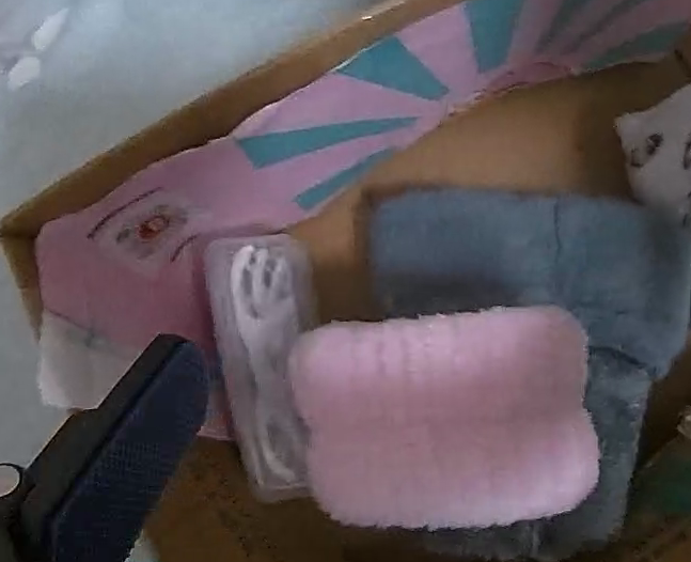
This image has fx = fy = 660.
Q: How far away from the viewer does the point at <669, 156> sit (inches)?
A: Estimated at 8.2 in.
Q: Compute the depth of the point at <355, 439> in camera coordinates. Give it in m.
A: Around 0.177 m.
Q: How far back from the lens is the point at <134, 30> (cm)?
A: I'd say 25.4 cm.
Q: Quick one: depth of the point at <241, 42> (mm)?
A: Its depth is about 251 mm.
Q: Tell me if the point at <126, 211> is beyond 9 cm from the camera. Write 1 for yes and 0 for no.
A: 1
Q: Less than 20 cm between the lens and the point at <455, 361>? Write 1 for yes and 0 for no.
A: 1
